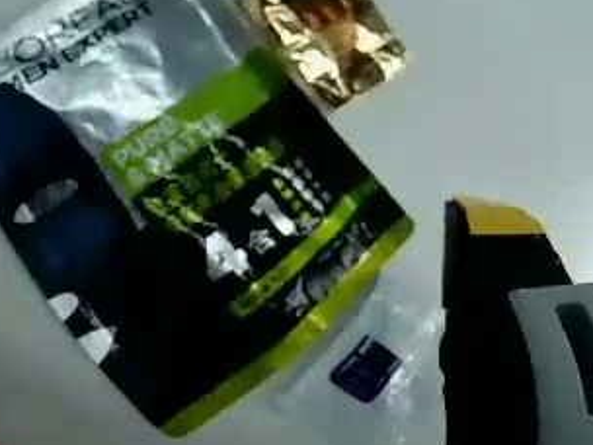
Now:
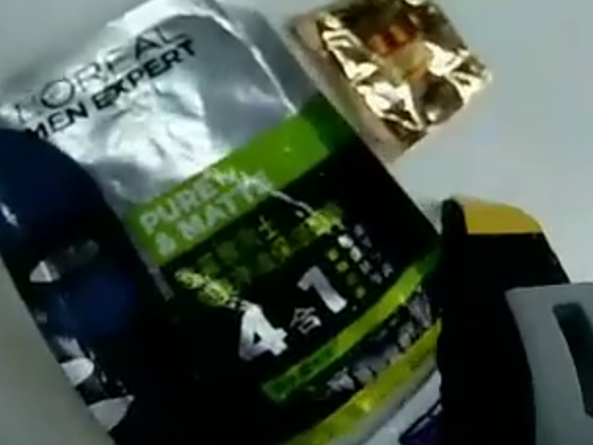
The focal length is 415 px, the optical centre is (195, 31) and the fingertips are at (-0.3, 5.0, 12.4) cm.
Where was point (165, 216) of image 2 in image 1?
[134, 152]
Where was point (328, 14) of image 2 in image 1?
out of view
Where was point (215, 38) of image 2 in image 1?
[168, 0]
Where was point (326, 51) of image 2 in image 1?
[266, 23]
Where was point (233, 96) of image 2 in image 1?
[186, 49]
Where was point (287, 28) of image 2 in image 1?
out of view
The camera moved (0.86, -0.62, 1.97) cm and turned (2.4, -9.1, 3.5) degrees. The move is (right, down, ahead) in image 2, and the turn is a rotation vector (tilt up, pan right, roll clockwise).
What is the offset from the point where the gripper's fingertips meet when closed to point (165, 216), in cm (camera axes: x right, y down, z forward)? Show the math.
Same point in image 1: (134, 152)
Lens distortion: too large to triangulate
Depth by eye ≈ 11.1 cm
Right of the camera ≈ -0.9 cm
Down from the camera ≈ 5.4 cm
From the fingertips = (right, down, depth) - fingertips = (-0.9, 5.4, 11.1) - (-0.3, 5.0, 12.4) = (-0.6, 0.4, -1.3) cm
Between the fingers? yes
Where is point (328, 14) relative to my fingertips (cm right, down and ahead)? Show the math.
Same point in image 1: out of view, so can't triangulate
Depth by eye ≈ 15.1 cm
Right of the camera ≈ 5.0 cm
Down from the camera ≈ -0.6 cm
From the fingertips = (right, down, depth) - fingertips = (5.0, -0.6, 15.1) - (-0.3, 5.0, 12.4) = (5.3, -5.6, 2.7) cm
Between the fingers? no
